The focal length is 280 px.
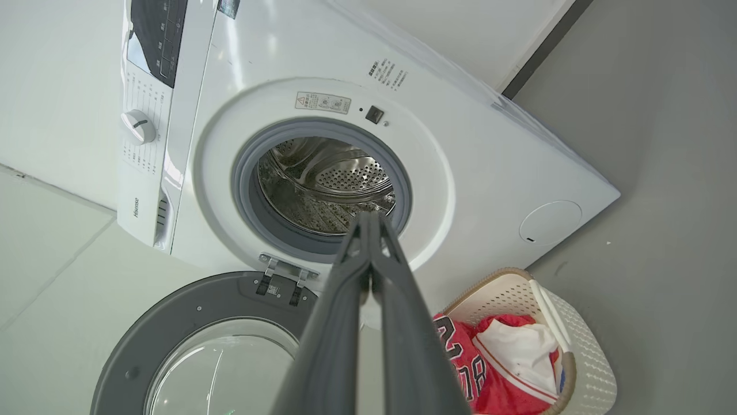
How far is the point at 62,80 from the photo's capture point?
1.02 meters

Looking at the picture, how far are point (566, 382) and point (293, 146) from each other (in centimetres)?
83.2

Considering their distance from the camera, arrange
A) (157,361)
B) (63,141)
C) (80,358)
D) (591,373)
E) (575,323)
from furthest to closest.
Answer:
(63,141)
(80,358)
(157,361)
(575,323)
(591,373)

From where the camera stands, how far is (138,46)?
0.39 m

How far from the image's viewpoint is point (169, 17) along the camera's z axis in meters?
0.36

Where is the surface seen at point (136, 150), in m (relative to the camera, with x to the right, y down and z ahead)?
(-0.401, -0.096, 0.486)

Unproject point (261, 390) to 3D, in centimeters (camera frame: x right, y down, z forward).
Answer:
(-20.4, 36.2, 54.7)

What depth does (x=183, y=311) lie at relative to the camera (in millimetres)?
539

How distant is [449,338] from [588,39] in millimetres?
860

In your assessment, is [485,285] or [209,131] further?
[485,285]

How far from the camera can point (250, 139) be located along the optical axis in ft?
1.54

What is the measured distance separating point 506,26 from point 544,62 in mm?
168

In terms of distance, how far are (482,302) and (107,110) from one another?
1.47 m

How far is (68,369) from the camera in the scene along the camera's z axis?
97.0 centimetres

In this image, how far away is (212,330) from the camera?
0.54 metres

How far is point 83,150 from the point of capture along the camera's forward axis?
3.961ft

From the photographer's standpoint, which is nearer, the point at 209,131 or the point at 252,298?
the point at 209,131
